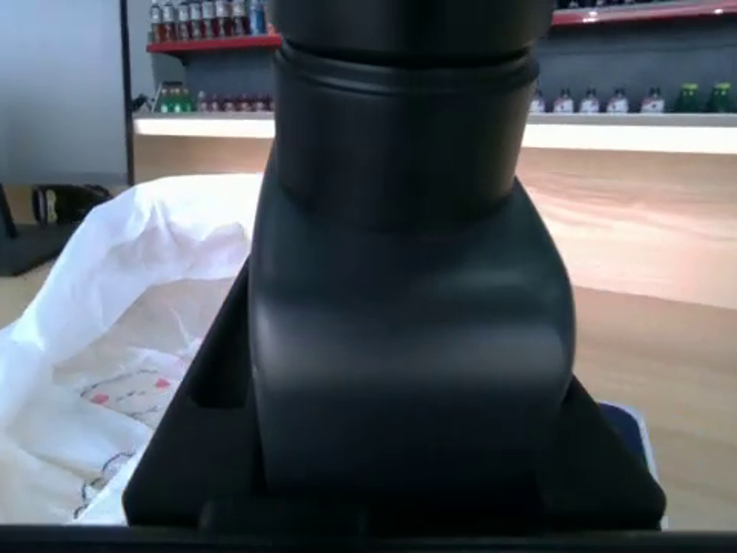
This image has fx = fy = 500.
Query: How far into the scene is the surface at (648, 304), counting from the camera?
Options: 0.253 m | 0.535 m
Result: 0.535 m
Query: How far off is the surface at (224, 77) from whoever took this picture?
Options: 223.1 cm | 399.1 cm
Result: 223.1 cm
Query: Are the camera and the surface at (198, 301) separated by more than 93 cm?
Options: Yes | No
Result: No
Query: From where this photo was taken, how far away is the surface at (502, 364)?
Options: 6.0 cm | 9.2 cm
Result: 6.0 cm
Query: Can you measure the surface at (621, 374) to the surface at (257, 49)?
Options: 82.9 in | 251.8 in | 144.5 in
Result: 82.9 in
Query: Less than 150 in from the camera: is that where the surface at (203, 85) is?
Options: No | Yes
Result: Yes
